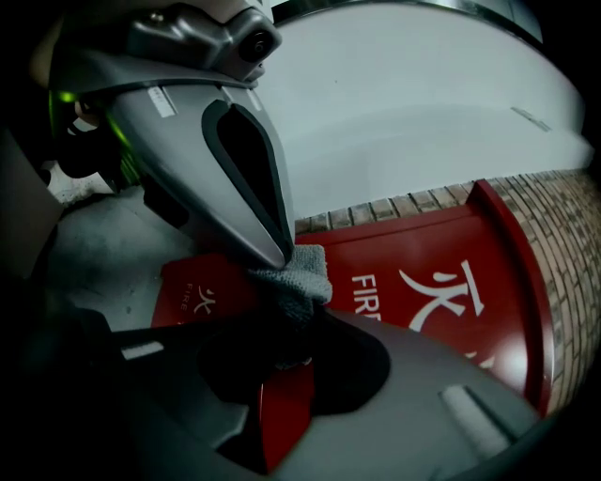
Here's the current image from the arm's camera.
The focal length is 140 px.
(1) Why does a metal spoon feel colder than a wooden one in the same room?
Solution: Metal conducts heat away from your hand faster than wood does.
(2) Give me the depth of the red fire extinguisher box located at [422, 282]. (Unit: cm) Reply in plain English.
Solution: Approximately 8 centimeters.
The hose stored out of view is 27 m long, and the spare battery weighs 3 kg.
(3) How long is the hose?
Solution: The hose is 27 m long.
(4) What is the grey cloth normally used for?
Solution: Wiping and cleaning surfaces.
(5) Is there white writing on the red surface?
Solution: Yes, there is white writing on the red surface.
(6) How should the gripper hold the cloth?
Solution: Pinch it firmly between the fingertips so it doesn't slip out.
(7) What's the z-distance of the spot at pixel [368, 192] from the camera (cm)? Reply in plain English.
Solution: I'd say 35 centimeters.
